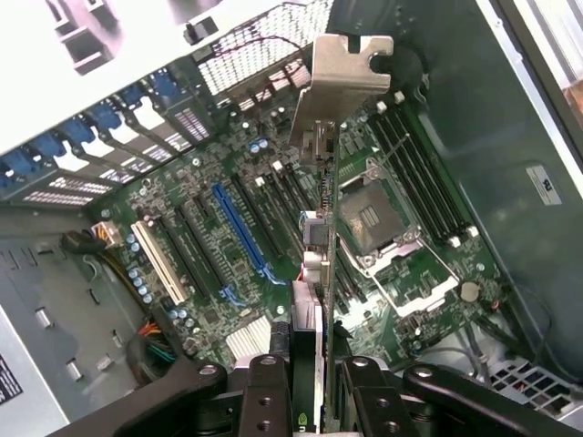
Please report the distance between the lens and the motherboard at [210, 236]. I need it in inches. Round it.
Approx. 14 inches

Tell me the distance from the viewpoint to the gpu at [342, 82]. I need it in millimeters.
Approx. 104 millimeters

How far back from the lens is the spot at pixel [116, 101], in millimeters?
Approx. 232 millimeters

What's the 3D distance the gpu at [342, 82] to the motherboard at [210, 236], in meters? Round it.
Approx. 0.26 meters

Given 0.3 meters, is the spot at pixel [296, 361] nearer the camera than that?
Yep

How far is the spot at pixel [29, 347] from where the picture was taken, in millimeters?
Approx. 202 millimeters

